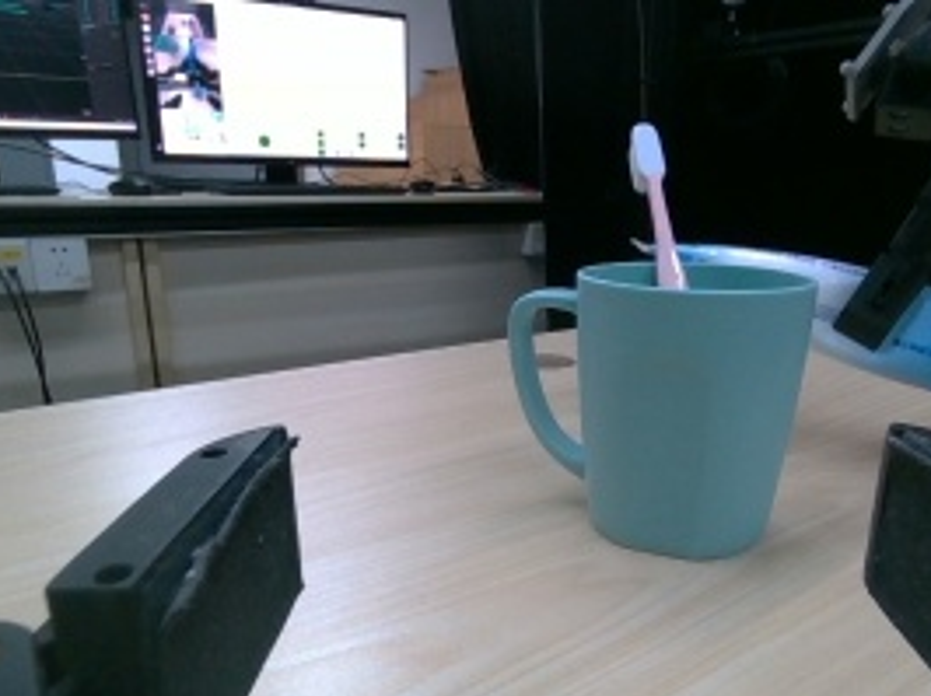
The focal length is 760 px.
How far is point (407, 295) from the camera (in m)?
1.72
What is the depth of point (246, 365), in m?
1.53
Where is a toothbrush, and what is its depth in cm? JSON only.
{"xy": [649, 166], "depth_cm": 33.1}
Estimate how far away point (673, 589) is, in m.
0.26
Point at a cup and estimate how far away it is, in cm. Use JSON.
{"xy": [691, 354], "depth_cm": 25.0}
